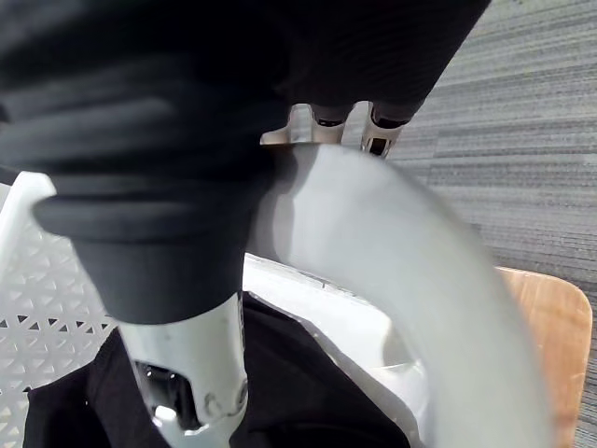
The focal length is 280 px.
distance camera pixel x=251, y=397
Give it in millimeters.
about 167 mm
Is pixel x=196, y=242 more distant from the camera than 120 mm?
no
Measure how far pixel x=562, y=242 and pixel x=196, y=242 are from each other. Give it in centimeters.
about 65.7 cm
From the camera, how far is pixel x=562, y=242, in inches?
about 19.3 in
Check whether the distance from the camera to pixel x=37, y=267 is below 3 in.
no
